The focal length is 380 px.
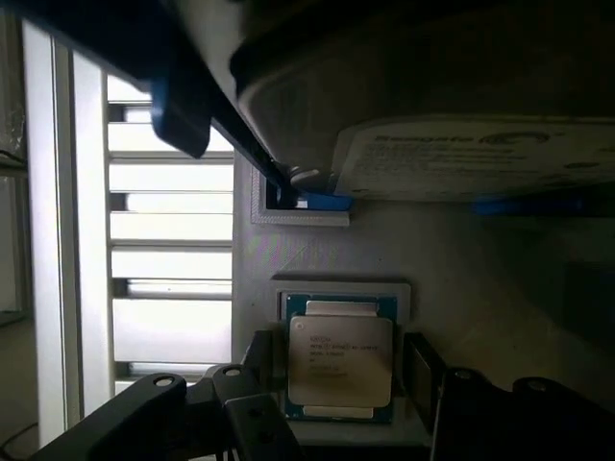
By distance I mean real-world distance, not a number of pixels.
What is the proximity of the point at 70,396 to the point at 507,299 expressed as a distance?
0.207 metres

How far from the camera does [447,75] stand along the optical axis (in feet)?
0.111

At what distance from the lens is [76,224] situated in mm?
178

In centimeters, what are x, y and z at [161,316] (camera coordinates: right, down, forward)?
(-6.8, 3.8, 17.6)

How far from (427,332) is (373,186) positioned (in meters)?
0.086

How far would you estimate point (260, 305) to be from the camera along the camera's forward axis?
0.166 meters

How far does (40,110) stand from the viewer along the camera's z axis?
0.170 meters

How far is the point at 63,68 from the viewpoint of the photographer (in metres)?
0.172

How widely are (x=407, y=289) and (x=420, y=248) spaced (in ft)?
0.066

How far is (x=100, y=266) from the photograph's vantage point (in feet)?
0.577

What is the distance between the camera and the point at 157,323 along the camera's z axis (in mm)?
177

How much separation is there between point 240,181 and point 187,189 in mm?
27

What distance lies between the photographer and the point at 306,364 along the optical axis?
0.499 feet

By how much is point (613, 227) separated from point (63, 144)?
0.808 feet

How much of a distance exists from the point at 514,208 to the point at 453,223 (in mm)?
25

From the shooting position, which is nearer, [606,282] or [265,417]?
[265,417]

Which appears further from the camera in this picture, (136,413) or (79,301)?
(79,301)

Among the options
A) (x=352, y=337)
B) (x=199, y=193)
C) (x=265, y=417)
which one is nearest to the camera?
(x=265, y=417)

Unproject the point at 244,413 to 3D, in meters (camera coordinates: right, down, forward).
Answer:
(-0.013, 0.039, 0.082)

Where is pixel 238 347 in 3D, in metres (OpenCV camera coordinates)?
(-0.030, 0.050, 0.167)

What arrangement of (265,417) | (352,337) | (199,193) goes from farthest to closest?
(199,193) > (352,337) > (265,417)

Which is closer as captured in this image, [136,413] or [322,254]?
[136,413]

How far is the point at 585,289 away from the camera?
6.29 inches
